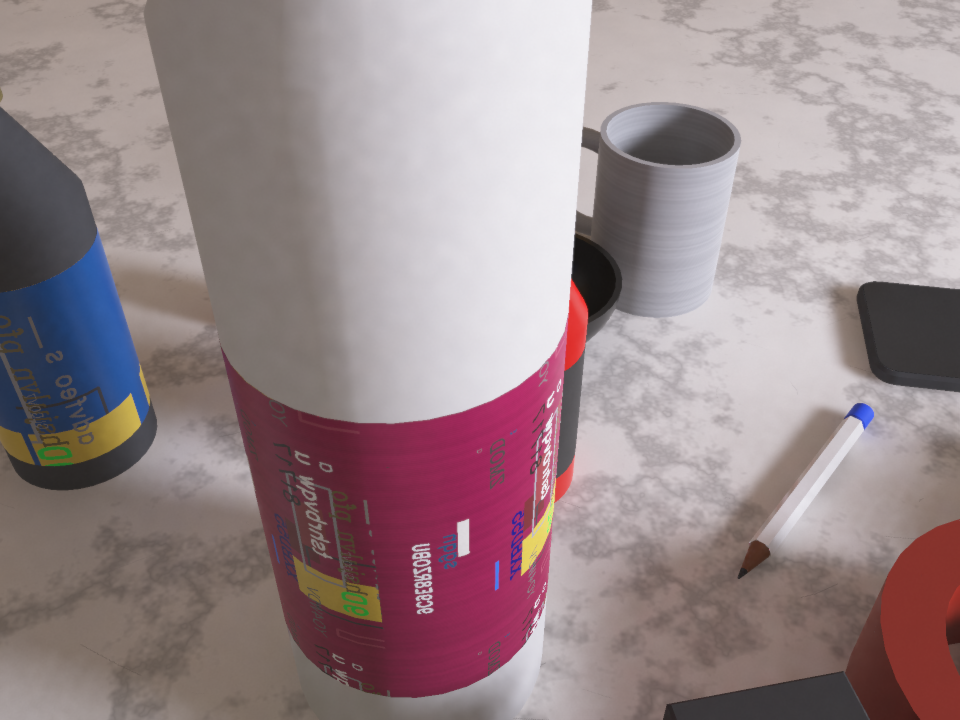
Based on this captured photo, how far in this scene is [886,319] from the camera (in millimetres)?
470

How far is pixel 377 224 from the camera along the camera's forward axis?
0.573 ft

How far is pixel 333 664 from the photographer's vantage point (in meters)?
0.283

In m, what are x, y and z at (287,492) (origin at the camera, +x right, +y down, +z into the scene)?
(-0.048, 0.033, 0.236)

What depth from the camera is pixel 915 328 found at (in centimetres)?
46.5

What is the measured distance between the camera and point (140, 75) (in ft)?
2.296

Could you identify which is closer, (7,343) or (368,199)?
(368,199)

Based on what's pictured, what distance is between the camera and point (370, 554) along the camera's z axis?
0.785 ft

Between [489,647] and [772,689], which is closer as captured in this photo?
[772,689]

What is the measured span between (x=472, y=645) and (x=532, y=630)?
0.032 m

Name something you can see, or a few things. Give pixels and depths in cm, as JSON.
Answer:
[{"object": "mug", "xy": [662, 202], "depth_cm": 44.1}]

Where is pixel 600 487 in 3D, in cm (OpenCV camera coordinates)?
(5.0, 5.3, 39.9)

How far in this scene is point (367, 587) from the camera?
0.817ft

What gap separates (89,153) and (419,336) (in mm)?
499

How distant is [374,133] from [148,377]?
1.060 feet

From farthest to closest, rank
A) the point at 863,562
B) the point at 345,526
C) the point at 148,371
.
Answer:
the point at 148,371 > the point at 863,562 > the point at 345,526

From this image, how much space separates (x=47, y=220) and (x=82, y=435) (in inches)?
3.74

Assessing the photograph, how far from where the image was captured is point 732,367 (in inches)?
17.95
